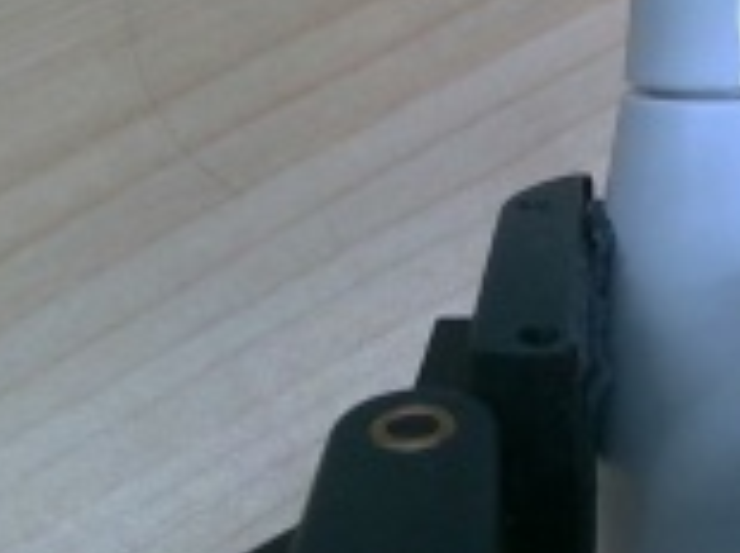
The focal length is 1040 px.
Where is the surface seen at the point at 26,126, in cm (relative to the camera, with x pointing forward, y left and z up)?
(19.0, 5.6, 2.6)

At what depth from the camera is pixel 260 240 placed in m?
0.18

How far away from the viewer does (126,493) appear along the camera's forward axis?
0.569 ft

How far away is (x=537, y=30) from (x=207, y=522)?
0.10 metres

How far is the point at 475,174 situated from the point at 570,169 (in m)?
0.02

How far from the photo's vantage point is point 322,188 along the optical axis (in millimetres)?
181

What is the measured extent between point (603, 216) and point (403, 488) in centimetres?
3.9

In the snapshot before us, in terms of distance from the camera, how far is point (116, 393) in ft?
0.58

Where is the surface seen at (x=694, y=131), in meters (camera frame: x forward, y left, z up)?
(0.088, -0.028, 0.013)

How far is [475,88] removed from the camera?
18.2 cm

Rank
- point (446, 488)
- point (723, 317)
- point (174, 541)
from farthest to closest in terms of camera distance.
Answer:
point (174, 541) > point (723, 317) > point (446, 488)

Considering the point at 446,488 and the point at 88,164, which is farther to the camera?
the point at 88,164

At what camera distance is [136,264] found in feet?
0.60

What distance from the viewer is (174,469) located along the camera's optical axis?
173 millimetres

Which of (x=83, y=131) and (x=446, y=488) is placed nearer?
(x=446, y=488)

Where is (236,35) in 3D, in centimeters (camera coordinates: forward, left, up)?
(18.9, 2.3, 4.3)

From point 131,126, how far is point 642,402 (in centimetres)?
12.1

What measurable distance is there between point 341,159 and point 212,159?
21 millimetres

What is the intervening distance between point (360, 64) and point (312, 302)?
43 mm

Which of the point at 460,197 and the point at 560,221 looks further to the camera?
the point at 460,197

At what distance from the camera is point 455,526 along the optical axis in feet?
0.21

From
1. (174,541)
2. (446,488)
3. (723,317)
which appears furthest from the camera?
(174,541)

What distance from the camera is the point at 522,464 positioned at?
77 mm
